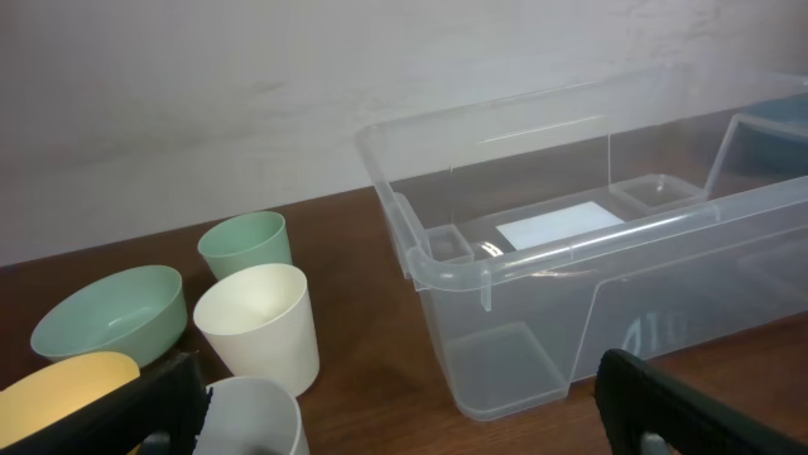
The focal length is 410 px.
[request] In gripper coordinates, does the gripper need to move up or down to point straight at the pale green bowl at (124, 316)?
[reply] Down
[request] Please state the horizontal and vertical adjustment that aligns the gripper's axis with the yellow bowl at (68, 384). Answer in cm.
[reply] 25.0 centimeters left, 16.6 centimeters down
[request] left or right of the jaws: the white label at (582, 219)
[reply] Right
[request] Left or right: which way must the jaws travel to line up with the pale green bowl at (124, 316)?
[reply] Left
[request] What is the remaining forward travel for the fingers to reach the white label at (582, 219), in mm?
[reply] 343 millimeters
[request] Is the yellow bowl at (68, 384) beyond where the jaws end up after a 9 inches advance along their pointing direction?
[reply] No
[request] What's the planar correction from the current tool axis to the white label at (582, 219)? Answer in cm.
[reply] 19.8 centimeters right, 11.9 centimeters down
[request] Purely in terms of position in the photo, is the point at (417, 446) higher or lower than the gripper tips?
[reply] Lower
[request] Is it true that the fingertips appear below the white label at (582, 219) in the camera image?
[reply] Yes
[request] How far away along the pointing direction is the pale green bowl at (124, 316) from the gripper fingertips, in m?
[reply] 0.262 meters
